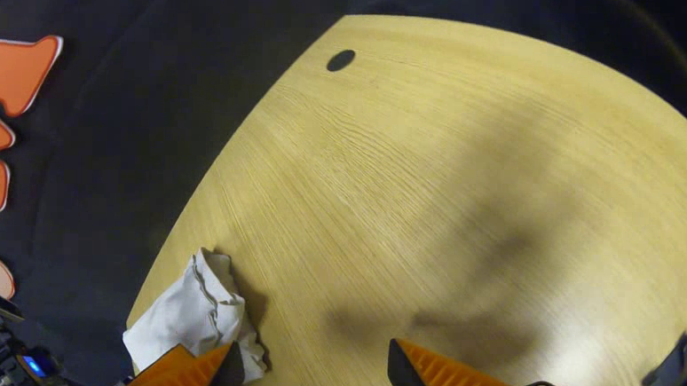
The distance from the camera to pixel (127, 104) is 0.382 m.
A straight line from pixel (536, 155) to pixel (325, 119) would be 0.271 m long.
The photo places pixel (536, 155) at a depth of 0.190 m.
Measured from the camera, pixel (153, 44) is 0.360 m away.
